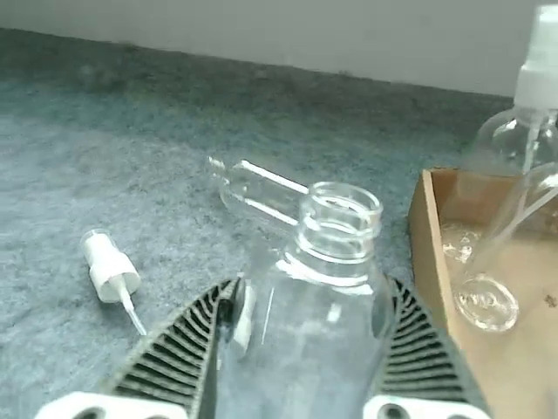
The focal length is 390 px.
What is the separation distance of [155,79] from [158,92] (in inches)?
1.04

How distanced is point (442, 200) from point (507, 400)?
12.5 cm

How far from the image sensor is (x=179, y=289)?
0.23 meters

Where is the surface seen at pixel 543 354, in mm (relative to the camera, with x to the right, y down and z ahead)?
(140, 80, 217)

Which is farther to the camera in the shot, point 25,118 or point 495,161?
point 25,118

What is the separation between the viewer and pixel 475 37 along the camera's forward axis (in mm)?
379

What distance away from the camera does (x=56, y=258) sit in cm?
24.5

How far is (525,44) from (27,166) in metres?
0.45

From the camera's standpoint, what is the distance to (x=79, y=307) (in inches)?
8.78

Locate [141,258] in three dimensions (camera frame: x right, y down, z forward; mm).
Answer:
(-93, 31, 248)

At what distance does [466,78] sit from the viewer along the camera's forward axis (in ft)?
1.34

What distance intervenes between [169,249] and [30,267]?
82 millimetres

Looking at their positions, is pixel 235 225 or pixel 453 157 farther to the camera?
pixel 453 157

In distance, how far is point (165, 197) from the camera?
0.29 m

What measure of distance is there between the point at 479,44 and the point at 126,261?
372 millimetres

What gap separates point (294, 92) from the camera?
0.40 meters

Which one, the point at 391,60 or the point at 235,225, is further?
the point at 391,60

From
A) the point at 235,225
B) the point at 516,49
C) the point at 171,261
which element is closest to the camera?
the point at 171,261

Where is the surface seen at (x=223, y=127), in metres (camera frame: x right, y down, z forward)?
(-0.058, -0.073, 0.349)

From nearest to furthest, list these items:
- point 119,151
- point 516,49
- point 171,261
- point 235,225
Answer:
1. point 171,261
2. point 235,225
3. point 119,151
4. point 516,49

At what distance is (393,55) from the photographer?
405 mm

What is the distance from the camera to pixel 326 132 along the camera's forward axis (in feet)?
1.16

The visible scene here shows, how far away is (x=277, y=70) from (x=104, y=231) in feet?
0.86
